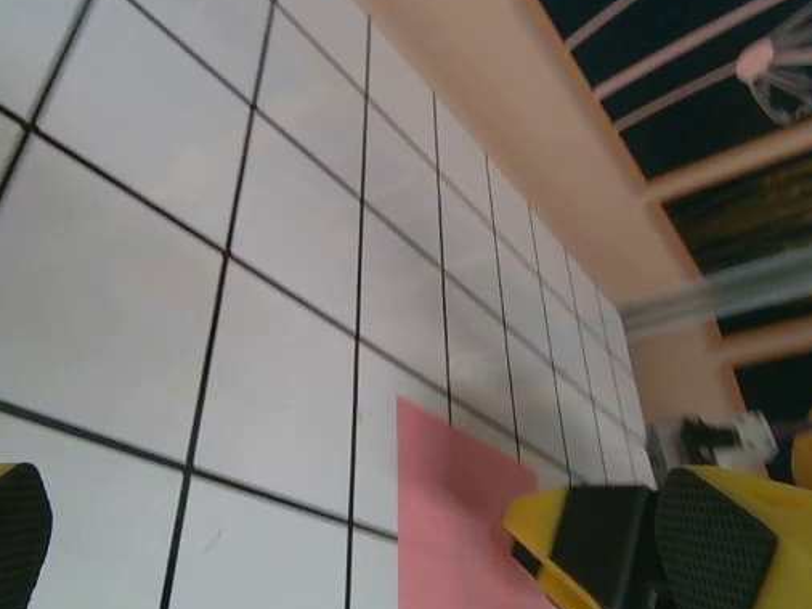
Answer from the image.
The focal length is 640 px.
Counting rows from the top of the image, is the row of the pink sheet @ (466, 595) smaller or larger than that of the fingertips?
larger
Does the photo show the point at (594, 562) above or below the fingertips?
below
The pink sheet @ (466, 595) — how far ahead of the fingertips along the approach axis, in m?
0.170 m
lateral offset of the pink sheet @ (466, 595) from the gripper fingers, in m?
0.068 m right
